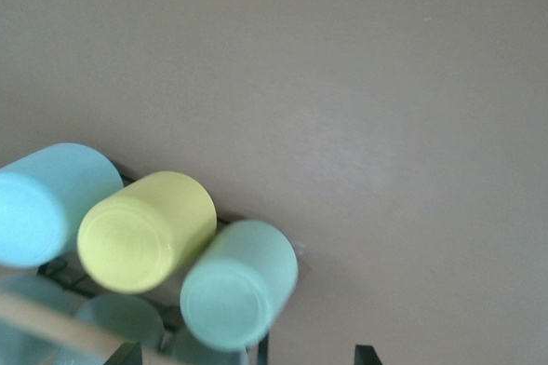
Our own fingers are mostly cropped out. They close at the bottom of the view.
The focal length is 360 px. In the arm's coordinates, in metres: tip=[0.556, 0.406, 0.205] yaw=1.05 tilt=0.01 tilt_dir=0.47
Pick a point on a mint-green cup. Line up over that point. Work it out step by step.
Mint-green cup: at (242, 281)
Where the gripper would land: (256, 309)
Error right in the image ~ -0.009 m
Error up in the image ~ 0.017 m
Image right, in the arm's axes = (cos(yaw), sin(yaw)) = (cos(1.05), sin(1.05)) = (0.498, 0.867)
Image up, in the arm's axes = (-sin(yaw), cos(yaw)) = (-0.867, 0.498)
Move = error right * image right + error up * image up = -0.009 * (0.498, 0.867) + 0.017 * (-0.867, 0.498) = (-0.019, 0.001) m
Target = tip + move = (0.556, 0.406) + (-0.019, 0.001) = (0.537, 0.407) m
Distance to move = sqrt((-0.019)**2 + 0.001**2) = 0.019 m
Lined up before moving (within 0.02 m)? 0.019 < 0.02, so yes
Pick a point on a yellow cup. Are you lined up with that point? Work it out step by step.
Yellow cup: at (142, 230)
Where the gripper would land: (256, 309)
Error right in the image ~ -0.064 m
Error up in the image ~ 0.051 m
Image right, in the arm's axes = (cos(yaw), sin(yaw)) = (cos(1.05), sin(1.05)) = (0.498, 0.867)
Image up, in the arm's axes = (-sin(yaw), cos(yaw)) = (-0.867, 0.498)
Move = error right * image right + error up * image up = -0.064 * (0.498, 0.867) + 0.051 * (-0.867, 0.498) = (-0.076, -0.030) m
Target = tip + move = (0.556, 0.406) + (-0.076, -0.030) = (0.480, 0.376) m
Distance to move = sqrt((-0.076)**2 + (-0.030)**2) = 0.082 m
Lined up (within 0.02 m)? 0.082 >= 0.02, so no
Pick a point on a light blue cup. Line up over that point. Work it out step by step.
Light blue cup: at (33, 202)
Where the gripper would land: (256, 309)
Error right in the image ~ -0.123 m
Error up in the image ~ 0.068 m
Image right, in the arm's axes = (cos(yaw), sin(yaw)) = (cos(1.05), sin(1.05)) = (0.498, 0.867)
Image up, in the arm's axes = (-sin(yaw), cos(yaw)) = (-0.867, 0.498)
Move = error right * image right + error up * image up = -0.123 * (0.498, 0.867) + 0.068 * (-0.867, 0.498) = (-0.120, -0.073) m
Target = tip + move = (0.556, 0.406) + (-0.120, -0.073) = (0.436, 0.333) m
Distance to move = sqrt((-0.120)**2 + (-0.073)**2) = 0.140 m
Lined up before moving (within 0.02 m)? 0.140 >= 0.02, so no
